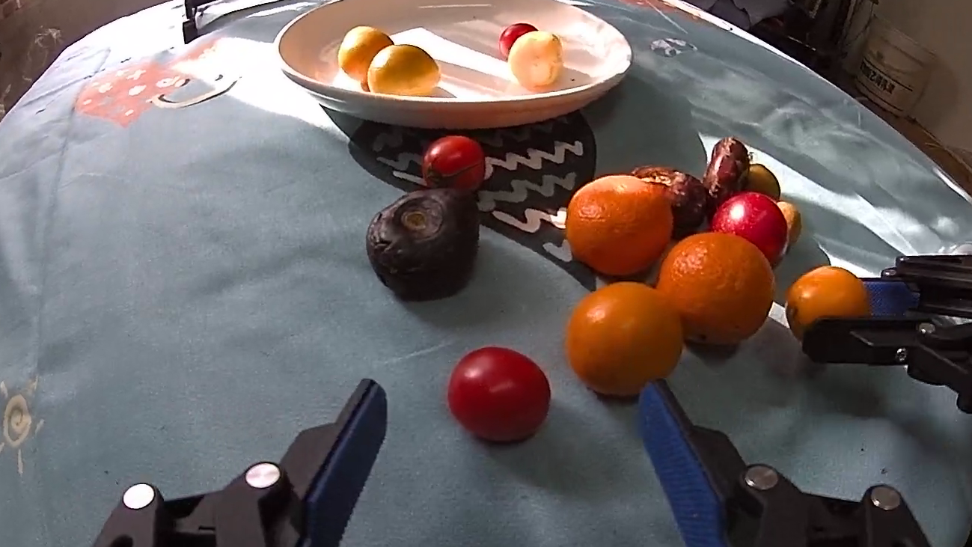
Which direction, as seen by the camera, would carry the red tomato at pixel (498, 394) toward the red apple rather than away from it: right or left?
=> Right
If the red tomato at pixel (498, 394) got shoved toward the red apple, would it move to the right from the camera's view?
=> Yes
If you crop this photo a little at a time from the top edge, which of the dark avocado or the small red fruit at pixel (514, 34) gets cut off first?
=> The small red fruit
